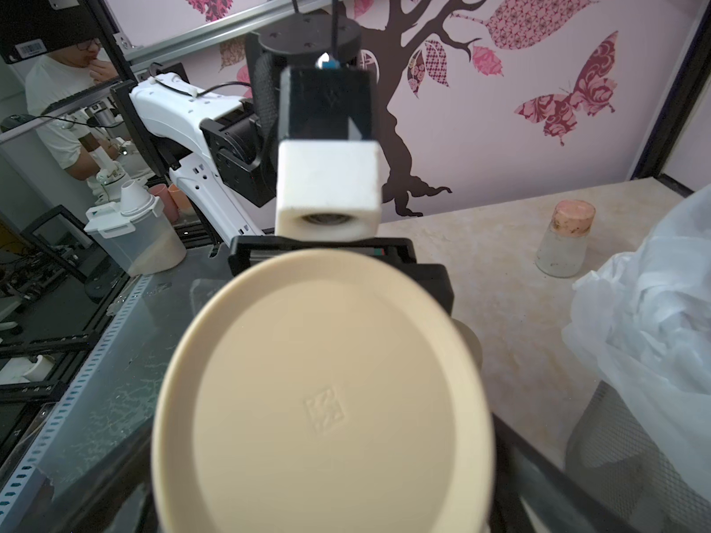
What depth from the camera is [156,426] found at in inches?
2.62

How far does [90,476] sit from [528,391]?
49.0 centimetres

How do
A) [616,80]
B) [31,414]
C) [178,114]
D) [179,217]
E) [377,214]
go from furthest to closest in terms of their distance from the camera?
[179,217], [616,80], [31,414], [178,114], [377,214]

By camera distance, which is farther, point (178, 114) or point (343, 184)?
point (178, 114)

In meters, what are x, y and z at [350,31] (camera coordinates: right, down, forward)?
(-0.004, -0.131, 0.174)

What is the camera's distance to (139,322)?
63.1 cm

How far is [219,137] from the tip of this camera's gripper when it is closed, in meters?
0.251

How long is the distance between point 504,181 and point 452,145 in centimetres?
16.3

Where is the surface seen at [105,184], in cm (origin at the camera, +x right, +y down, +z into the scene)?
(-100.0, -30.3, 107.1)

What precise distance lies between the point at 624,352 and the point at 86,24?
926mm

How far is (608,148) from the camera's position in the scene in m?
0.706

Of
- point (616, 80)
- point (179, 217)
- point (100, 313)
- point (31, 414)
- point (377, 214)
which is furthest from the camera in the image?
point (179, 217)

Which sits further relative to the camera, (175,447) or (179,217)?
(179,217)

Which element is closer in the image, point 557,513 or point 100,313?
point 557,513

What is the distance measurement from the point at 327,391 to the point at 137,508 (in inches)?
2.40

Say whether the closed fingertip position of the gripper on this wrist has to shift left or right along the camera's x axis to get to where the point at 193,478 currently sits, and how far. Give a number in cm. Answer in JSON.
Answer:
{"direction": "left", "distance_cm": 2.5}

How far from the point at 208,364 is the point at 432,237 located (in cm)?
65.0

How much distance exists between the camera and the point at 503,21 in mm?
546

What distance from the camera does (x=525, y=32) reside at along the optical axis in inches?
21.99

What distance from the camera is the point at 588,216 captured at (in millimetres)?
488

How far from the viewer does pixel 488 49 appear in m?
0.572

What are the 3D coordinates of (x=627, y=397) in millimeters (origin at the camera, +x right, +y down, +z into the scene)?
(163, 74, 205)

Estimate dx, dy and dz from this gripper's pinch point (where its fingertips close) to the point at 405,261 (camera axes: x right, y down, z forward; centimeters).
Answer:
(3.6, -5.0, 6.8)

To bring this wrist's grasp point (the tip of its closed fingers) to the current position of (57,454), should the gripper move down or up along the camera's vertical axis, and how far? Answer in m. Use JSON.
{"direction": "down", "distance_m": 0.246}

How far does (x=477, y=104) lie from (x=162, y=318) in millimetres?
803

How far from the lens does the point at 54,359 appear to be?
600 millimetres

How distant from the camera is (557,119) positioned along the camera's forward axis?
2.172 ft
